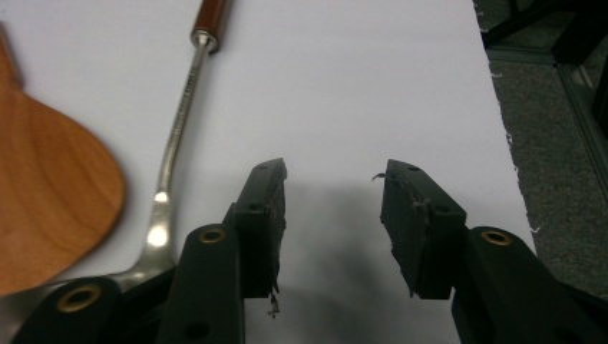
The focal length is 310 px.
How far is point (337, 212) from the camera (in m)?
0.140
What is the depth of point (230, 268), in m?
0.060
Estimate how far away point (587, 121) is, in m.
0.986
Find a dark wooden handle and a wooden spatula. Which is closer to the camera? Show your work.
Dark wooden handle: pixel (211, 17), depth ≈ 18.7 cm
Wooden spatula: pixel (62, 184), depth ≈ 13.7 cm
Compare the depths: 13.7 < 18.7
Answer: wooden spatula
